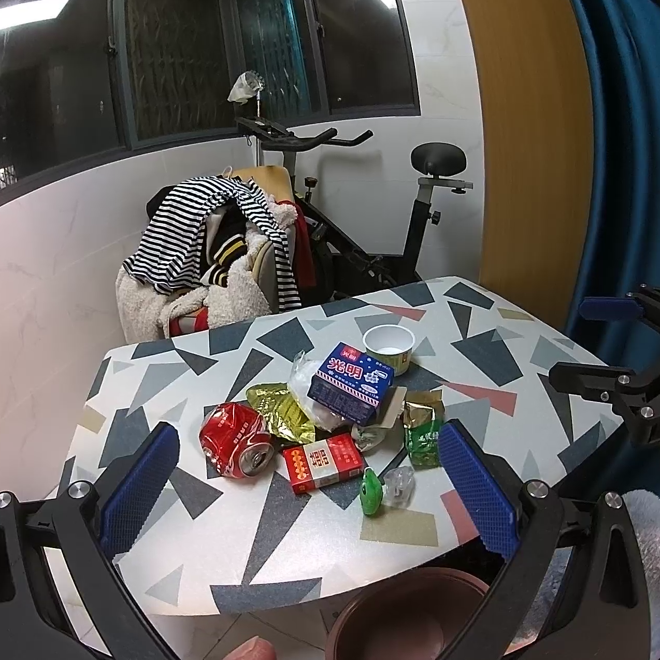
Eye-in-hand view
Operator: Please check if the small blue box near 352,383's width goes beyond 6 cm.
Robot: Yes
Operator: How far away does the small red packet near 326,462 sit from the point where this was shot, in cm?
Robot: Looks like 36.0 cm.
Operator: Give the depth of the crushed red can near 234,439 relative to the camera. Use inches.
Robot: Depth: 14.8 in.
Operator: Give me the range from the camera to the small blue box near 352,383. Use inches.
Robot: I'd say 14.7 in.
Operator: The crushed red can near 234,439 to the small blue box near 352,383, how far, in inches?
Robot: Around 6.4 in, point to point.
